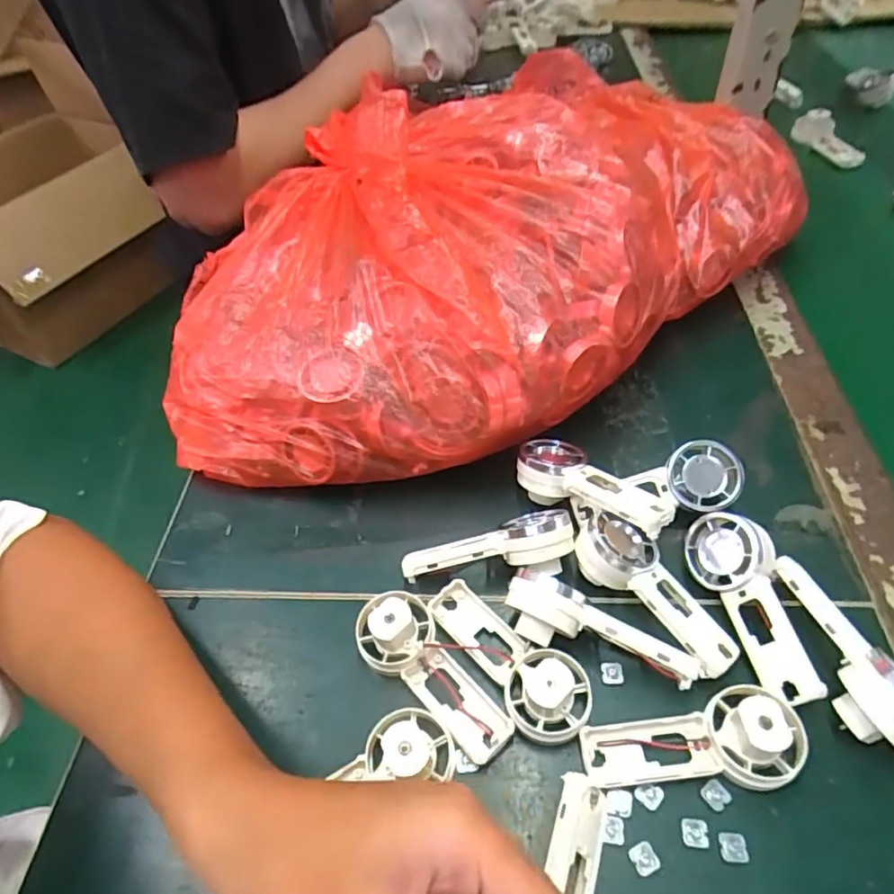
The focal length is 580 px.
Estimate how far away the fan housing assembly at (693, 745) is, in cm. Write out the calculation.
Edge pixels: (579, 739), (808, 739)
Actual size ≈ 9.8 cm
Size in pixels = 808 − 579 = 229 px
Distance = focal length × actual size / size in pixels = 580 × 9.8 / 229 = 24.8 cm
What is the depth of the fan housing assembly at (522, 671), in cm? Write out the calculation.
Edge pixels: (453, 579), (574, 737)
Actual size ≈ 9.7 cm
Size in pixels = √((574 − 453)² + (737 − 579)²) = 199 px
Distance = focal length × actual size / size in pixels = 580 × 9.7 / 199 = 28.3 cm
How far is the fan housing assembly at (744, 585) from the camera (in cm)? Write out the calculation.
Edge pixels: (718, 512), (791, 705)
Actual size ≈ 10.1 cm
Size in pixels = √((791 − 718)² + (705 − 512)²) = 206 px
Distance = focal length × actual size / size in pixels = 580 × 10.1 / 206 = 28.4 cm
